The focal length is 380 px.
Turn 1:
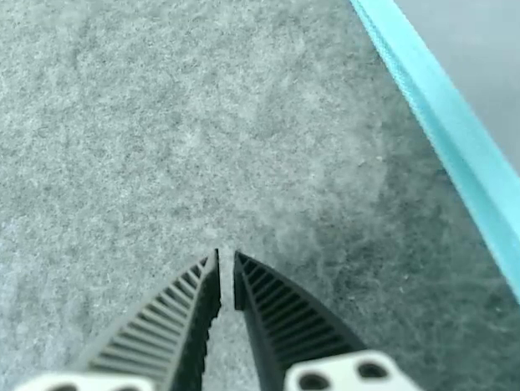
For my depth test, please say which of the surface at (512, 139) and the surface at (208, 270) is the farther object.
Probably the surface at (512, 139).

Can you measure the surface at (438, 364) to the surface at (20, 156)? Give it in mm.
About 226 mm.

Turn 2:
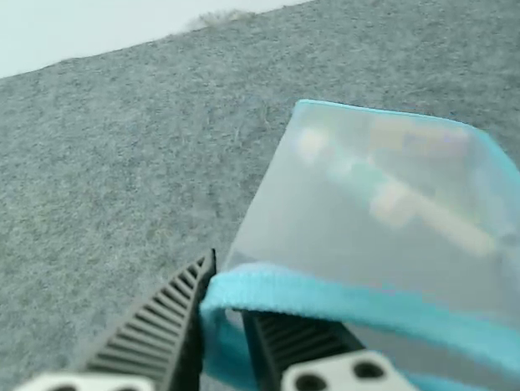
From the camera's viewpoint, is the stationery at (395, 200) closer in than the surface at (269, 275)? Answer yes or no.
No.

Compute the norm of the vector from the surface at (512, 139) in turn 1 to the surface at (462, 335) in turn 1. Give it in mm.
Roughly 77 mm in a straight line.

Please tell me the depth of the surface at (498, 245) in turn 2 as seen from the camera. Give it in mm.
About 194 mm.

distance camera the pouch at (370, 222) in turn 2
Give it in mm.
Somewhere near 210 mm.

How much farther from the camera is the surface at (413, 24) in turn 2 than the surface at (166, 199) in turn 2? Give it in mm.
by 89 mm

